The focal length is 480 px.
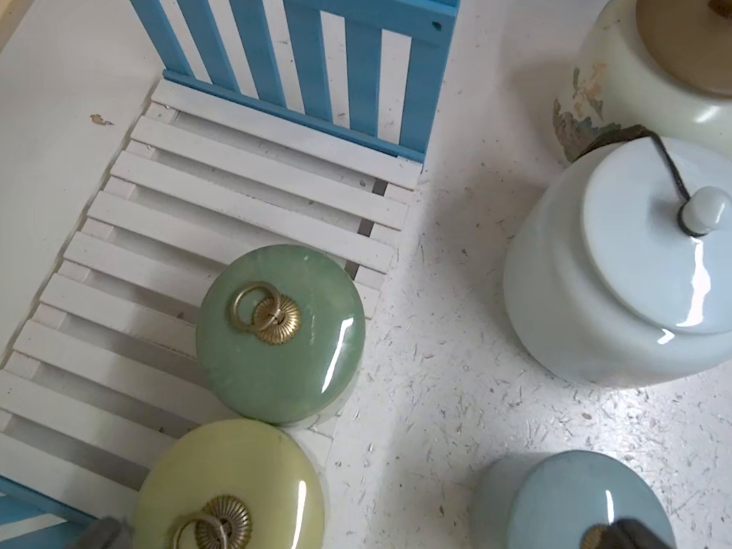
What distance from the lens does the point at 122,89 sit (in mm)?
385

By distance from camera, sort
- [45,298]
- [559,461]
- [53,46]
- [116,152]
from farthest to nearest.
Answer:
[53,46], [116,152], [45,298], [559,461]

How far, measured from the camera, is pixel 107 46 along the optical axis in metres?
0.40

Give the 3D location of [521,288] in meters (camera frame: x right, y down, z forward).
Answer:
(0.093, 0.008, 0.288)

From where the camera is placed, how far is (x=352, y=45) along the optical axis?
0.28 metres

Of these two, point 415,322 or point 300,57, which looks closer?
point 300,57

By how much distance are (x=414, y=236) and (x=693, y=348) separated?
0.597ft

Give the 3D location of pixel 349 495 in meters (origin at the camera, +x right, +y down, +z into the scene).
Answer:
(-0.010, 0.128, 0.299)

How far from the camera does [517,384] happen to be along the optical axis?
32.1cm

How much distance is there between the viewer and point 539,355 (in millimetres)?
302

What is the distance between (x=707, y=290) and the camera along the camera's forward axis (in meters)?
0.22

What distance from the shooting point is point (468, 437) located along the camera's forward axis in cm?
31.1

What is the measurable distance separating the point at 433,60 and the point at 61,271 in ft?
0.91

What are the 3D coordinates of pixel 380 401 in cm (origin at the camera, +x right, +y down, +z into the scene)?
(1.0, 7.8, 31.6)

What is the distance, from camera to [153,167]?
0.35 metres

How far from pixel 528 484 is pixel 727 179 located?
0.557 ft

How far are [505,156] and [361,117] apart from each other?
11.9 cm

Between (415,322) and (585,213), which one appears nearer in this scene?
(585,213)

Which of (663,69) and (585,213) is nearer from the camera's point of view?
(585,213)

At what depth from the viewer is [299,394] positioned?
0.22 metres

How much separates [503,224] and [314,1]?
0.633ft

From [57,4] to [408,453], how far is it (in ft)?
1.46

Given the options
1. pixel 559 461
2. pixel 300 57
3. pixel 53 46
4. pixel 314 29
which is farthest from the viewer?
pixel 53 46
